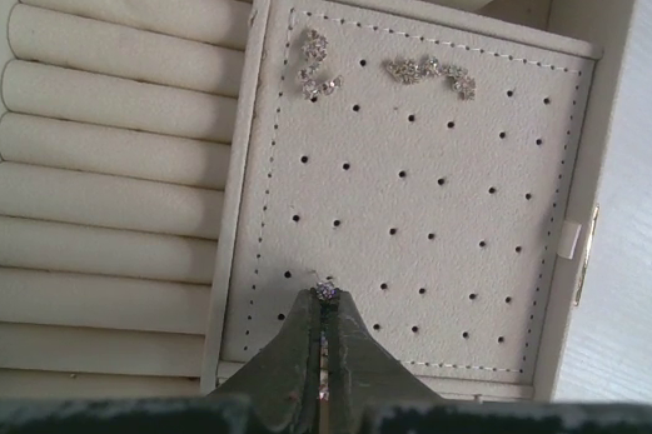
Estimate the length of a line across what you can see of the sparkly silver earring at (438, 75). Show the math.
Real size ≈ 2.6 cm
Endpoints: (387, 62), (474, 84)
Size in pixels = √((474 - 387)² + (84 - 62)²) = 90 px
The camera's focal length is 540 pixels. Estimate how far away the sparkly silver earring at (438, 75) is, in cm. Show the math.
Depth = focal length · real size / size in pixels = 540 · 2.6 / 90 = 15.6 cm
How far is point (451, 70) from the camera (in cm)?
15.0
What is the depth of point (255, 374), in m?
0.088
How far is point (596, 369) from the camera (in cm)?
26.3
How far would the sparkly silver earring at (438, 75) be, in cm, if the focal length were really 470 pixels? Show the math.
Depth = focal length · real size / size in pixels = 470 · 2.6 / 90 = 13.6 cm
